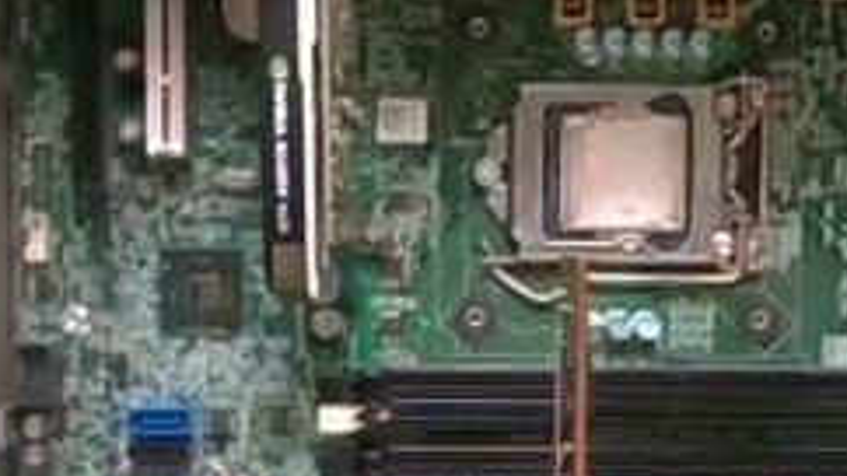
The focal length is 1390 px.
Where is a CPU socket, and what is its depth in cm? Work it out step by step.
Pixel: (631, 176)
Edge pixels: (481, 178), (761, 178)
Apparent size = 761 - 481 = 280 px
Physical size: about 7.3 cm
Depth = focal length * physical size / apparent size = 1390 * 7.3 / 280 = 36.2 cm
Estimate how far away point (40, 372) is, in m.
0.36
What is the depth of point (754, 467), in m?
0.36
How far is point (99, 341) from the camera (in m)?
0.36
